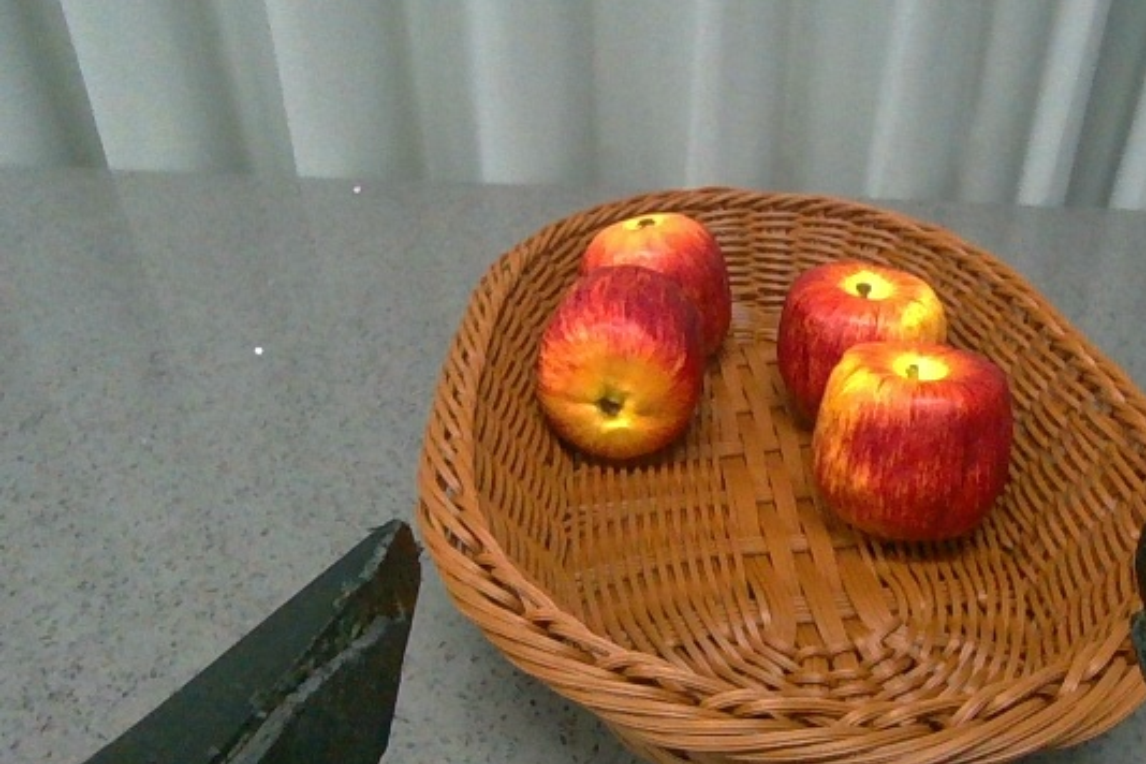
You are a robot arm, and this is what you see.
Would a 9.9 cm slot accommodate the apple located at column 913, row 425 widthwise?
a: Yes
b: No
a

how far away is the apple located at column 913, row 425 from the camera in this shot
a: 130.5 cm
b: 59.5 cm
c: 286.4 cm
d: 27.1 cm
d

